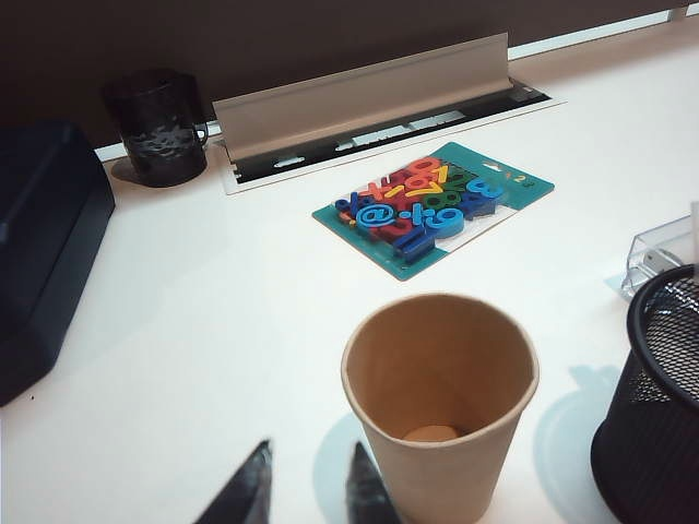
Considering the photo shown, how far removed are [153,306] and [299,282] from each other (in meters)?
0.11

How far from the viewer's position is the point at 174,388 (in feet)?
1.04

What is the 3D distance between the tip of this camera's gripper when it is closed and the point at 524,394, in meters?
0.11

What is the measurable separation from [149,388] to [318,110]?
0.38 m

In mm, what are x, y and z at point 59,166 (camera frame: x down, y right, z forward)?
(-79, -243, 404)

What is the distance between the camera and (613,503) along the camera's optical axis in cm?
22.9

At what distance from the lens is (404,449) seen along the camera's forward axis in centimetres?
17.0

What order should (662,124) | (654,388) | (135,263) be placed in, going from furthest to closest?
(662,124) > (135,263) > (654,388)

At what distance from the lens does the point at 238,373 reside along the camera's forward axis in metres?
0.32

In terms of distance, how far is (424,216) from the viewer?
408 mm

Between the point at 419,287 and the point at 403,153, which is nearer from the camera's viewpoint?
the point at 419,287

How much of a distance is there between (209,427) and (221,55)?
0.42m

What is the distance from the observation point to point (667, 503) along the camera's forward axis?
20.1cm

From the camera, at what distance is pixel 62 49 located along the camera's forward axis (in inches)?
19.44

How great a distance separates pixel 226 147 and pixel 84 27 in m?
0.17

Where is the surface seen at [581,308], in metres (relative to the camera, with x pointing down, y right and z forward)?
(0.029, 0.146, 0.326)

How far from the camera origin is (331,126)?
0.59 meters

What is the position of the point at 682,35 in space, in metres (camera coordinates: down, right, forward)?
(-0.317, 0.449, 0.688)

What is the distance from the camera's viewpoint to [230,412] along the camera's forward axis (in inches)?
11.68

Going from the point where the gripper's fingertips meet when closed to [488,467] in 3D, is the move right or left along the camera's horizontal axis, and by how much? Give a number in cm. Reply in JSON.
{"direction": "right", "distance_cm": 6.0}

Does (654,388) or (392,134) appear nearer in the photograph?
(654,388)

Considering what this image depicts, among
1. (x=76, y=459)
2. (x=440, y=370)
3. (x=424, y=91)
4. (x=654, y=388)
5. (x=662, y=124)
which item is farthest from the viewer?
(x=424, y=91)

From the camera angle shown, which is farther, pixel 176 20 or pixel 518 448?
pixel 176 20

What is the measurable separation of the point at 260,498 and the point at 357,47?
0.59m

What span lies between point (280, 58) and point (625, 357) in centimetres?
47.1

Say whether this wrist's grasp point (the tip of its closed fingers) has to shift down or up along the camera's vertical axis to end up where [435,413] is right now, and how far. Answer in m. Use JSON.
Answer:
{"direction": "down", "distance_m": 0.041}

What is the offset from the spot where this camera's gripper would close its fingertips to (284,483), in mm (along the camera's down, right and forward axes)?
(76, -29, 164)
